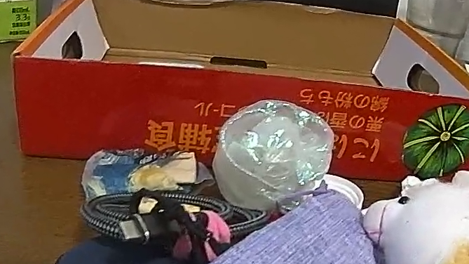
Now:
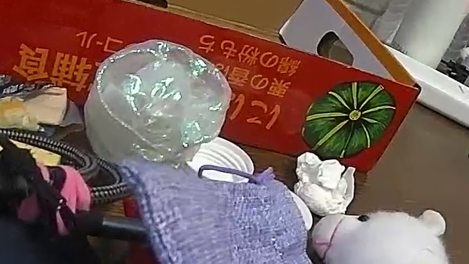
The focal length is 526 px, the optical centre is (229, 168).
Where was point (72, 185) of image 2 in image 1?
[214, 223]
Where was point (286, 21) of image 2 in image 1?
[376, 61]
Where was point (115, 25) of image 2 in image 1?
[226, 93]
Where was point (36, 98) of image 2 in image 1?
[170, 164]
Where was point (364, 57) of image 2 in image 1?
[448, 82]
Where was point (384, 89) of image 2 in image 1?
[466, 108]
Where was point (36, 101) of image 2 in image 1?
[171, 166]
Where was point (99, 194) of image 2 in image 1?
[237, 229]
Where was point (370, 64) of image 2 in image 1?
[453, 87]
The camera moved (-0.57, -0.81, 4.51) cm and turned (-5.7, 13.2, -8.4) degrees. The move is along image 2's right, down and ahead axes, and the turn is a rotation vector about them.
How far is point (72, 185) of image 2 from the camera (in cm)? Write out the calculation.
Same point in image 1: (214, 223)
Lens distortion: too large to triangulate
Depth ≈ 16.5 cm
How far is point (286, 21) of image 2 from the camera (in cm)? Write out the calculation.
Same point in image 1: (376, 61)
Lens distortion: too large to triangulate
Depth ≈ 51.5 cm
